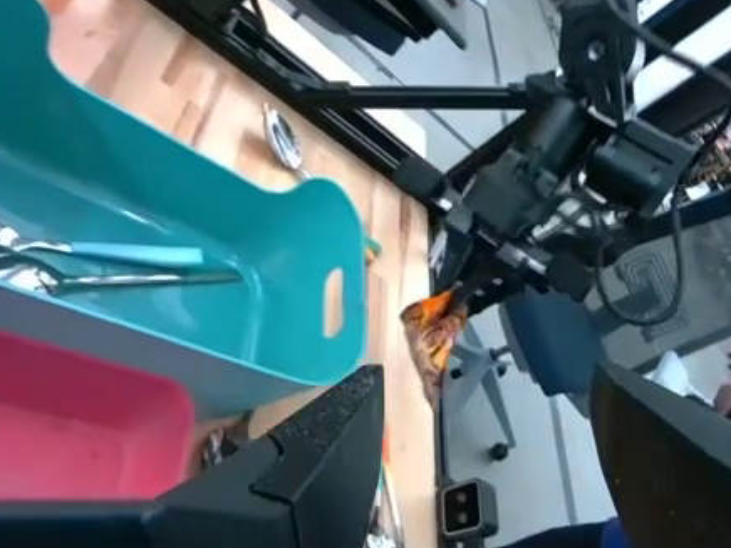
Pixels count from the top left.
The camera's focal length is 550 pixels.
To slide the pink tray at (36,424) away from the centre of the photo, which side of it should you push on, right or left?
right
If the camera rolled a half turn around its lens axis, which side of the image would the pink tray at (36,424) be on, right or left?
right
